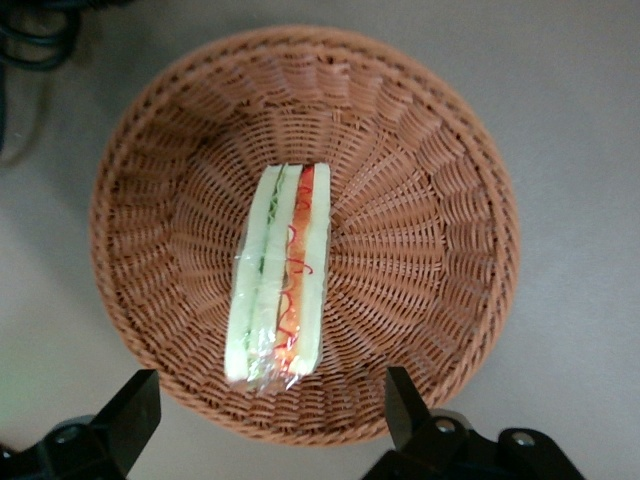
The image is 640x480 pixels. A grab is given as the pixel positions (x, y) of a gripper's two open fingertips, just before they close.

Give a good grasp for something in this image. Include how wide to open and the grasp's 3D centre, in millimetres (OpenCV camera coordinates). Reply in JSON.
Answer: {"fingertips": [[214, 313], [340, 317]], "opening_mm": 72, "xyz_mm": [-26, 40, 218]}

